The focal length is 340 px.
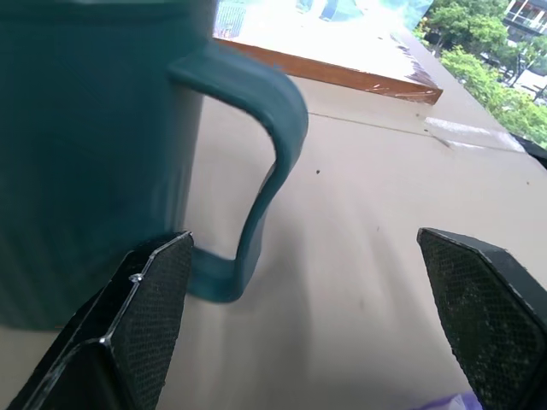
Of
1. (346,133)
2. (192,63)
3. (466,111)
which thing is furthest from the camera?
(466,111)

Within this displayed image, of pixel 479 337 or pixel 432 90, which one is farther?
pixel 432 90

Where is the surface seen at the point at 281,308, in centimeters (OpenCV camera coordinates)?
(0.5, 4.0, 12.9)

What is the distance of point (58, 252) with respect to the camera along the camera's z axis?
0.083 m

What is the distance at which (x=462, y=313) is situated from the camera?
0.256ft

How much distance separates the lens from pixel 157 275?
0.073 m

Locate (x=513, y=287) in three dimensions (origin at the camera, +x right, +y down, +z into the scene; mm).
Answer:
(47, 16, 64)

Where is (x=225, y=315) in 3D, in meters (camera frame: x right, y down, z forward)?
(-0.015, 0.039, 0.119)

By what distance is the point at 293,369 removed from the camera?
0.374ft

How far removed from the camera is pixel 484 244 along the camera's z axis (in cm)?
7.8

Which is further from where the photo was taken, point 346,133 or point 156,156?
point 346,133

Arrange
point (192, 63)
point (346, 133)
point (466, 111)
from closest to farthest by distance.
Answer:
point (192, 63)
point (346, 133)
point (466, 111)

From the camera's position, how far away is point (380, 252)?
16.7cm

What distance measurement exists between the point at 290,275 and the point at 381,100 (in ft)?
0.787

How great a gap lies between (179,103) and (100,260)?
0.046m

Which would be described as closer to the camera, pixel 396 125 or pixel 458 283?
pixel 458 283

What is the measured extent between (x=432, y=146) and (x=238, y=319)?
23.8 cm

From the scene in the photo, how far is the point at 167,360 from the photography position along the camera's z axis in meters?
0.077

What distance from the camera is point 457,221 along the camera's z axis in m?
0.204

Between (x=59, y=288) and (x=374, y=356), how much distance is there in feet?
0.351

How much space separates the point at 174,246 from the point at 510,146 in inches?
14.29

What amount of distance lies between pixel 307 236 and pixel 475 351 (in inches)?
3.65

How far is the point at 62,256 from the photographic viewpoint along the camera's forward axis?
0.084 m
